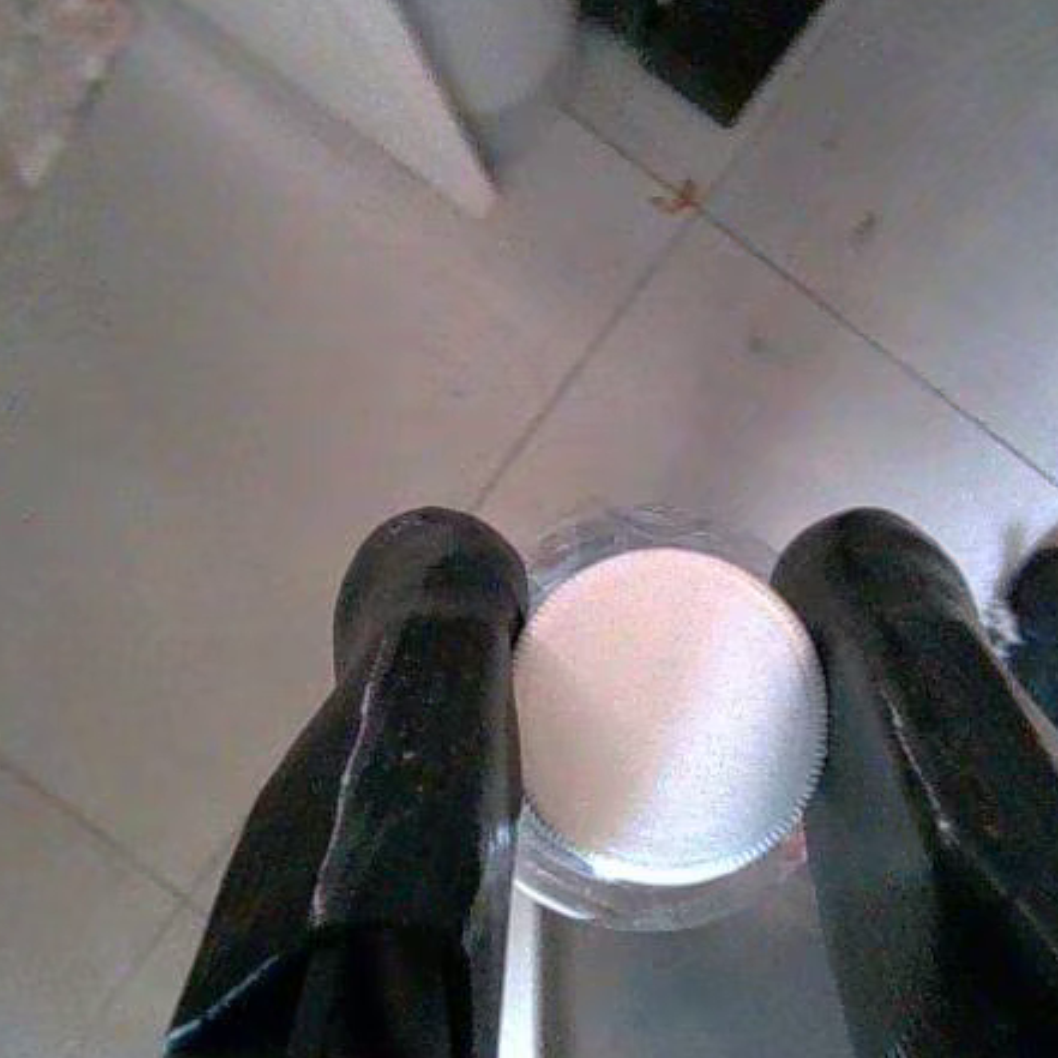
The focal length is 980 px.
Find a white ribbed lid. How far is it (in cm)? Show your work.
Pixel: (668, 675)
Edge pixels: (671, 550), (671, 884)
Span in the image = 884 − 550 = 334 px
Actual span ≈ 2.9 cm
Distance from the camera = focal length × actual span / span in the image = 980 × 2.9 / 334 = 8.5 cm
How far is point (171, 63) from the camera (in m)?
0.652
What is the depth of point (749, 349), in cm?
63.9
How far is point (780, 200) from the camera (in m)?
0.628
